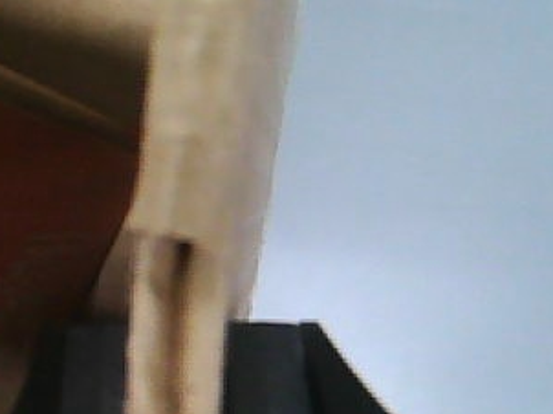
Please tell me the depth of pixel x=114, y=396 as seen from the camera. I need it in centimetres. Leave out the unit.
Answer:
9.4
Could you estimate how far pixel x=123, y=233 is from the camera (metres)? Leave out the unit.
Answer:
0.241
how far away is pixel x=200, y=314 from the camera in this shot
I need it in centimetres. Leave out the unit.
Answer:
8.8
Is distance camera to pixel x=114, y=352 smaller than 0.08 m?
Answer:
no
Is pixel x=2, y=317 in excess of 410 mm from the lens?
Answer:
no
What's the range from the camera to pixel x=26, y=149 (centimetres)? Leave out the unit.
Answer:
17.4
